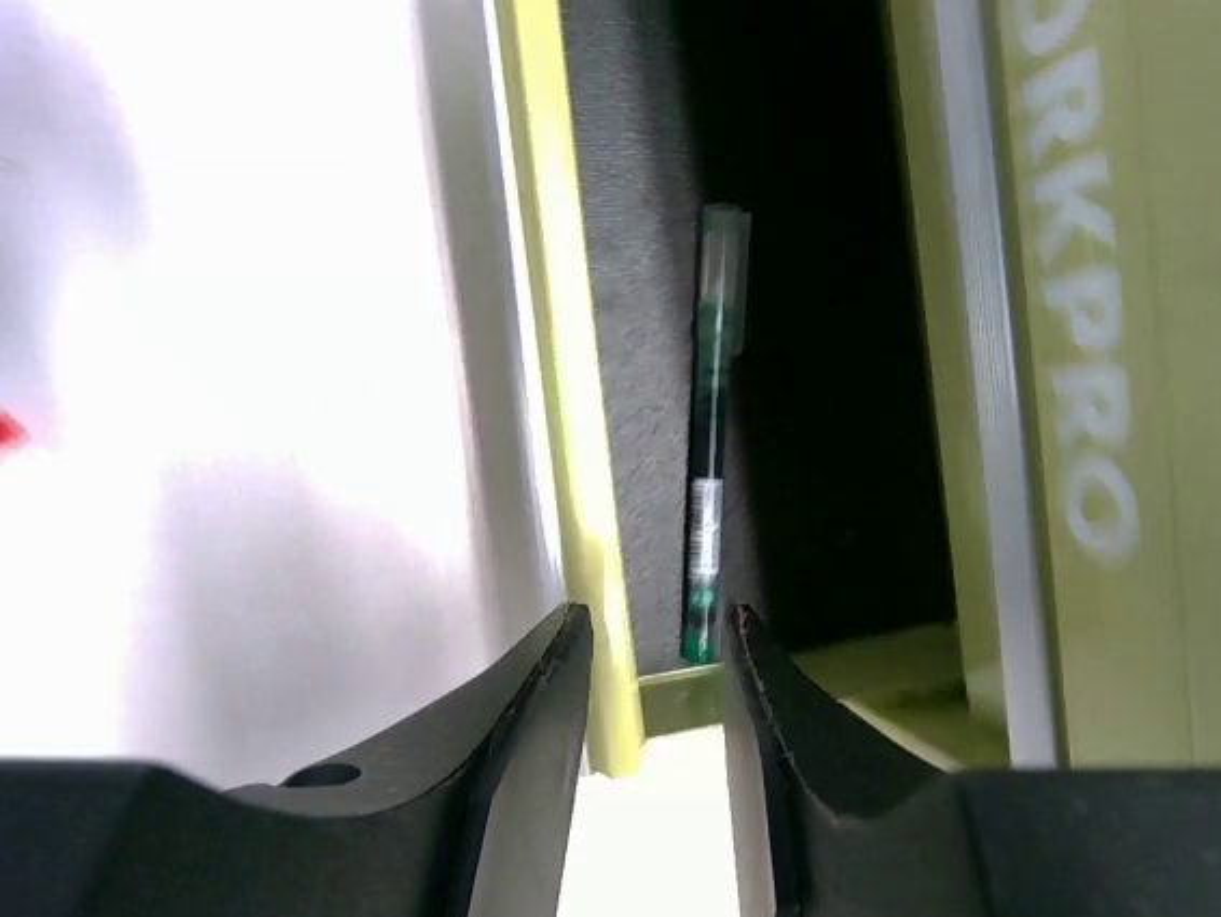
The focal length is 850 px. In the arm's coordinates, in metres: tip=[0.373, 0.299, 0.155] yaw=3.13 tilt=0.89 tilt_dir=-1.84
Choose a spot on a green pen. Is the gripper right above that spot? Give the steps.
Green pen: at (725, 225)
Spot straight below the gripper: (593, 591)
Error right in the image ~ 0.049 m
Error up in the image ~ 0.106 m
Image right, in the arm's axes = (cos(yaw), sin(yaw)) = (cos(3.13), sin(3.13)) = (-1.000, 0.012)
Image up, in the arm's axes = (-sin(yaw), cos(yaw)) = (-0.012, -1.000)
Move = error right * image right + error up * image up = 0.049 * (-1.000, 0.012) + 0.106 * (-0.012, -1.000) = (-0.050, -0.105) m
Goal = tip + move = (0.373, 0.299) + (-0.050, -0.105) = (0.323, 0.194) m
Distance to move = sqrt((-0.050)**2 + (-0.105)**2) = 0.116 m
Lined up (within 0.02 m)? 0.116 >= 0.02, so no
